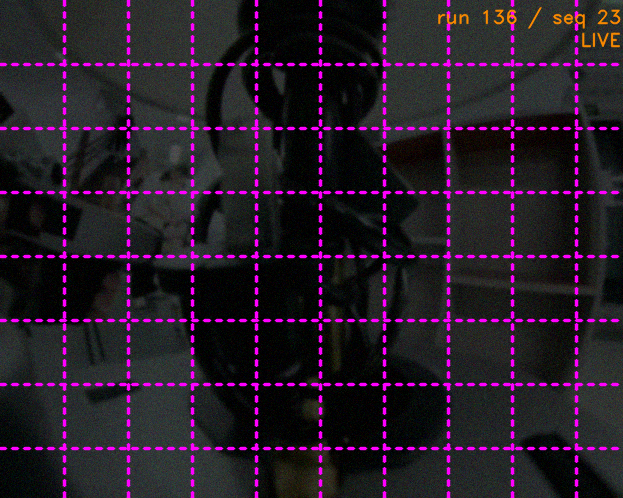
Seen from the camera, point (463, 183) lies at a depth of 35 centimeters.
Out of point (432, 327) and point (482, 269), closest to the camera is point (482, 269).
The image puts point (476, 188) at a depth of 33 centimeters.
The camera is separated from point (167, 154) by 337 centimeters.
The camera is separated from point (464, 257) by 36 centimeters.
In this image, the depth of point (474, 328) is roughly 34 centimeters.
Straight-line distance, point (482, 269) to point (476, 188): 18 centimeters.
